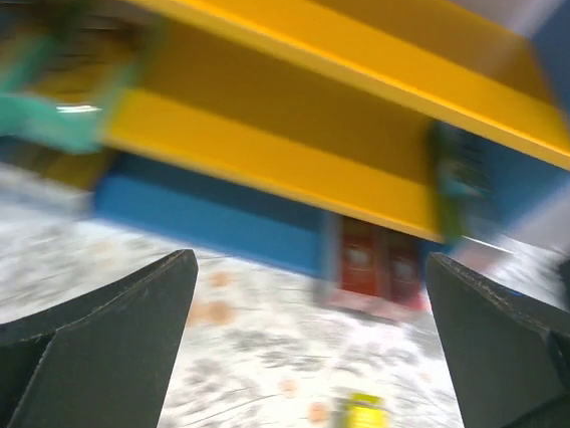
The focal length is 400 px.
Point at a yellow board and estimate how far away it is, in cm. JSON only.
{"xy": [217, 109], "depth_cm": 38.4}
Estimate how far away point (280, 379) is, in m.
0.400
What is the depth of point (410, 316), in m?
0.461
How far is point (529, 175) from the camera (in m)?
0.367
